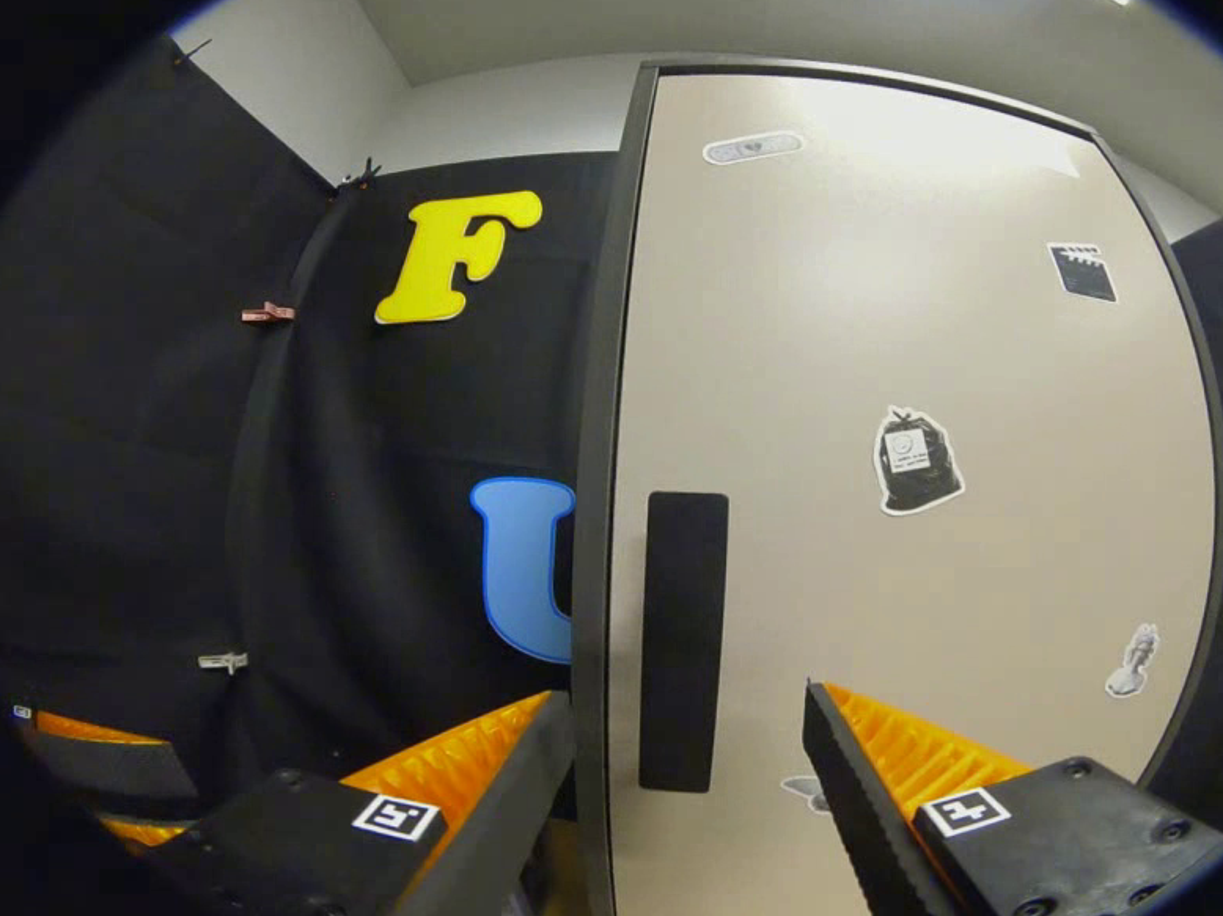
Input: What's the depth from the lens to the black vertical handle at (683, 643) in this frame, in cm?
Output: Around 19.9 centimeters.
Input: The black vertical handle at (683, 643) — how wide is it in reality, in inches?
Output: Around 1.4 inches.
